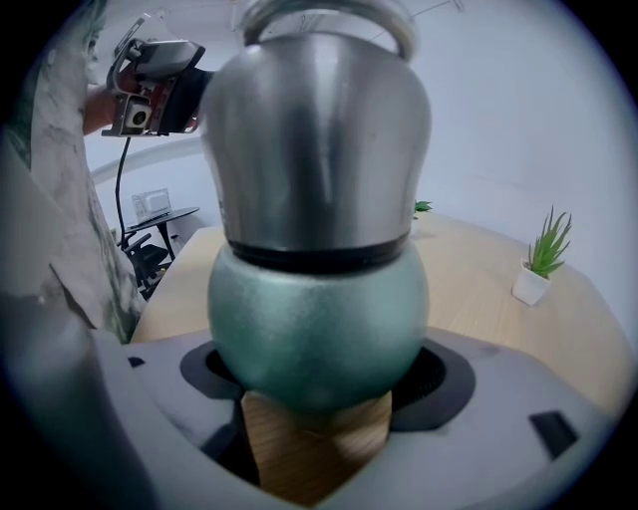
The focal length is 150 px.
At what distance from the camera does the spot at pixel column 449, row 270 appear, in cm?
The spot at pixel column 449, row 270 sits about 20.6 centimeters away.

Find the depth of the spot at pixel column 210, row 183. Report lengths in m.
1.526 meters or so.

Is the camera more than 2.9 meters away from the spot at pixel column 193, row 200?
nope

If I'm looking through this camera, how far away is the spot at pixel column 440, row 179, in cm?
Depth: 63.2 centimeters.

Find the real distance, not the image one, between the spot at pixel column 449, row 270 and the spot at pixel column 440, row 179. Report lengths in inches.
Around 28.8 inches.

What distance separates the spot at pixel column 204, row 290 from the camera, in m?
Its depth is about 0.174 meters.

